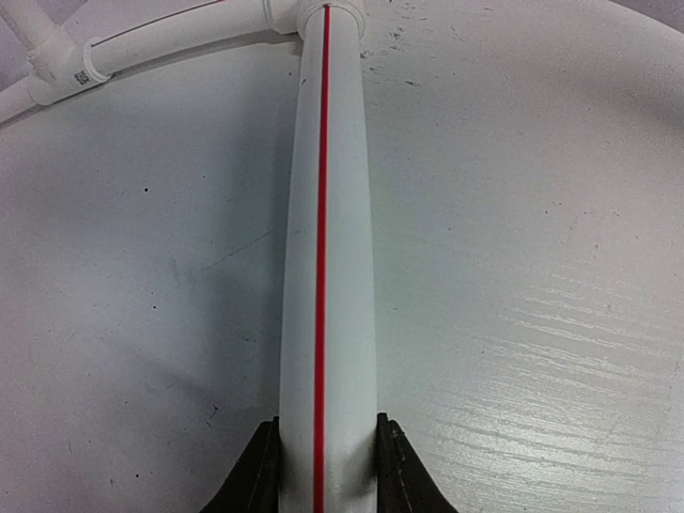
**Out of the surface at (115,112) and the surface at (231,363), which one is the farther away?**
The surface at (115,112) is more distant.

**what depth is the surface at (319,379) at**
The surface at (319,379) sits about 8.0 cm away.

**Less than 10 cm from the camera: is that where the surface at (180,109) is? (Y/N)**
N

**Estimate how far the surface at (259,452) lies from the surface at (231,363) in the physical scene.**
Looks like 4.5 cm.

